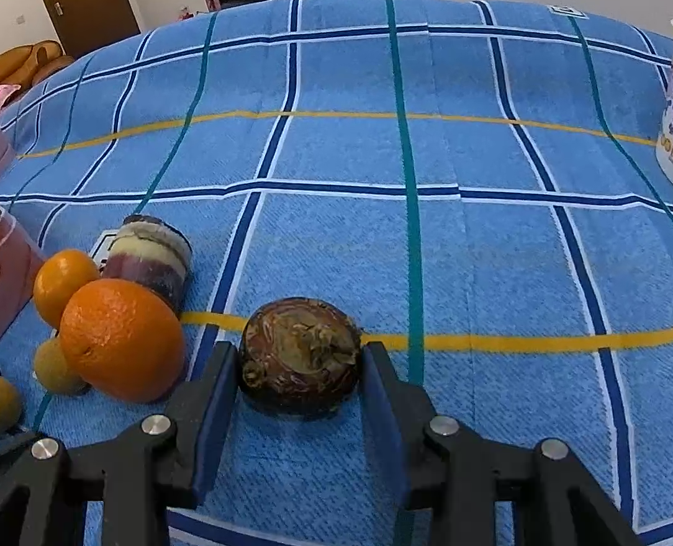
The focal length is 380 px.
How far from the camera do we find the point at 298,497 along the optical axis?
103mm

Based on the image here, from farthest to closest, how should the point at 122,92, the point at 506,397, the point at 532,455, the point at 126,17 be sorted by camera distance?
1. the point at 126,17
2. the point at 122,92
3. the point at 506,397
4. the point at 532,455

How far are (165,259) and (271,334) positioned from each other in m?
0.06

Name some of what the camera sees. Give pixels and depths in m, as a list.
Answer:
- dark mangosteen (302, 364): 0.108 m
- blue cloth (478, 262): 0.150 m

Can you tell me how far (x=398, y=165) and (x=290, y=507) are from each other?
165 millimetres

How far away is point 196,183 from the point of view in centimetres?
20.9

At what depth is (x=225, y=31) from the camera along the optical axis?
26.5cm

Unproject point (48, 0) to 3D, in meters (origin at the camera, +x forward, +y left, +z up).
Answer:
(2.238, 2.829, 2.753)

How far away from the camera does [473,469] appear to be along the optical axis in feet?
0.21

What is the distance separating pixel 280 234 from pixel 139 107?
0.684 feet

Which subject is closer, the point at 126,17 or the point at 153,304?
the point at 153,304

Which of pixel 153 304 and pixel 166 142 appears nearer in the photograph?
pixel 153 304

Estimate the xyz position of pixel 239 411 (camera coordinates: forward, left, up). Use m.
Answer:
(0.120, 0.032, -0.047)

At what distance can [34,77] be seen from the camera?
7.377 feet

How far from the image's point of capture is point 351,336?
11.6 cm

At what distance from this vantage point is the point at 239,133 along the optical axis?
23.4cm

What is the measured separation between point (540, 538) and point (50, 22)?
4583 millimetres

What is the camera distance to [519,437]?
0.346ft
